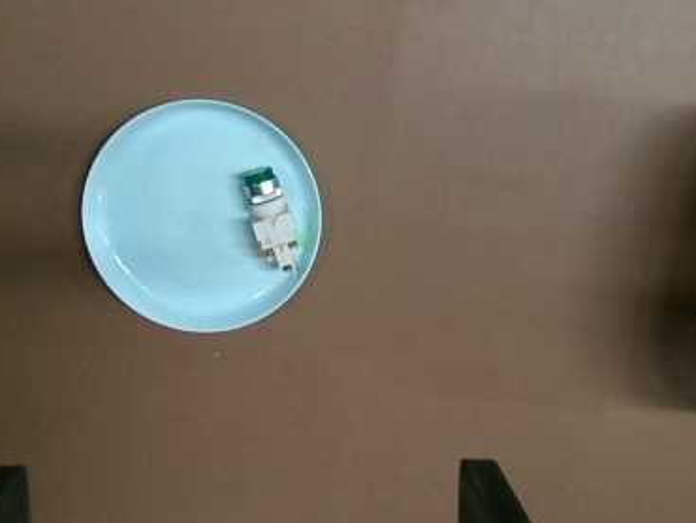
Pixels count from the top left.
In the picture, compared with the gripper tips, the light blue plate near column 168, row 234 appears higher.
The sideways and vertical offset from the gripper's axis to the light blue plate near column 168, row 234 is 3.5 inches left and 0.1 inches up.
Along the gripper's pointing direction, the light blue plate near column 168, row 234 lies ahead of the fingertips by 16.3 inches.
